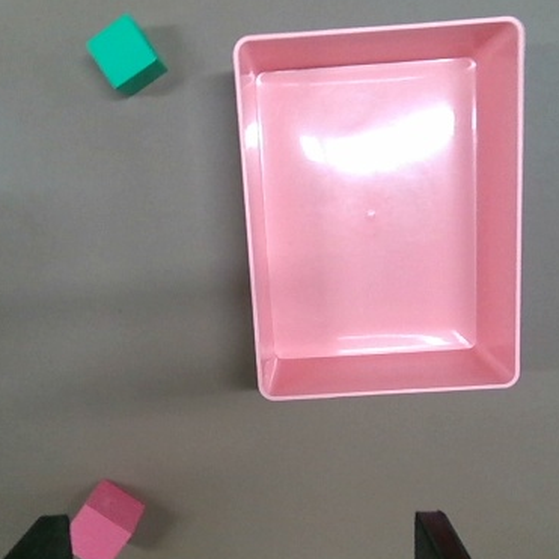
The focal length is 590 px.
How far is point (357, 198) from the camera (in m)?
0.603
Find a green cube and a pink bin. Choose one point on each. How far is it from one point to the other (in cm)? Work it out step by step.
Green cube: at (119, 48), depth ≈ 53.5 cm
Pink bin: at (380, 133), depth ≈ 58.8 cm
Offset in the image plane ≈ 25.7 cm
Depth offset = 58.8 − 53.5 = 5.3 cm
Total distance = √(offset in the image plane² + depth offset²) = √(25.7² + 5.3²) = 26.2 cm
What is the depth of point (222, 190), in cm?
60.7
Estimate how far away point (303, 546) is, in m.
0.687
